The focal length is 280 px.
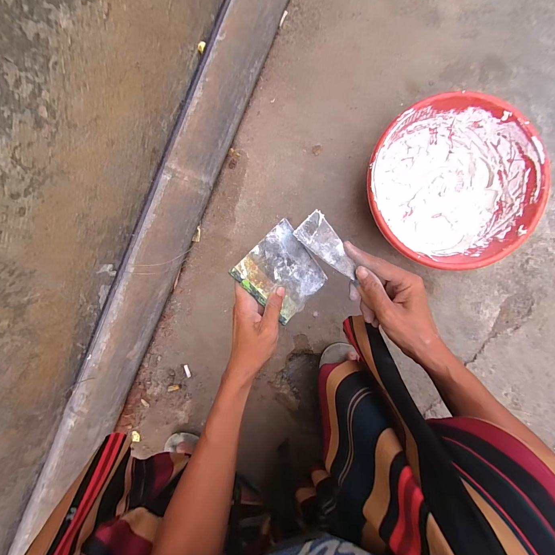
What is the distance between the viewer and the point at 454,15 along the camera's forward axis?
0.482 m

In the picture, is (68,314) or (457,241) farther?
(457,241)

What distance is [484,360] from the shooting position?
0.511 metres

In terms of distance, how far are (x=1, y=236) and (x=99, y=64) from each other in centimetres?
20.8

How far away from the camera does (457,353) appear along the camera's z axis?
0.521 meters

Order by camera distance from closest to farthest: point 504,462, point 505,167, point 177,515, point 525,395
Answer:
point 504,462 < point 177,515 < point 505,167 < point 525,395

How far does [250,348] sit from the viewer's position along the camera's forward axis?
0.334m

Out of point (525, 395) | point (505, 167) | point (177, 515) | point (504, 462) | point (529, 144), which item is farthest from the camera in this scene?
point (525, 395)

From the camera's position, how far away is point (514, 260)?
0.499 m

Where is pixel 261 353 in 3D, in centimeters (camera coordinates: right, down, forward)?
(-1.7, 8.8, 33.7)

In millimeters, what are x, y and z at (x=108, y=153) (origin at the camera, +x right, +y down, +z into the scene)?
(-218, -162, 373)

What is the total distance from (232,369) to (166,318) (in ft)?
0.939

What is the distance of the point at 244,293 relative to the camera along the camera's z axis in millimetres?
333

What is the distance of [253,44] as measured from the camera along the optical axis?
0.455 metres

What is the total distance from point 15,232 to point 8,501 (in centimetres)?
48.0

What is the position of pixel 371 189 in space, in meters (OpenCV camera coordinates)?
(0.145, -0.135, 0.424)

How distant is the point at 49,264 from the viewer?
0.363 meters

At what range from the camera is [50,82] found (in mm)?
271

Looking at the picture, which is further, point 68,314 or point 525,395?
point 525,395

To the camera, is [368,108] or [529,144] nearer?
[529,144]

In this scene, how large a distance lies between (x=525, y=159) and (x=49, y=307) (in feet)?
2.383

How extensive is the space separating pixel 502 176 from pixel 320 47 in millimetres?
399

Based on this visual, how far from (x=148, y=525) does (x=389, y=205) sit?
1.874 ft
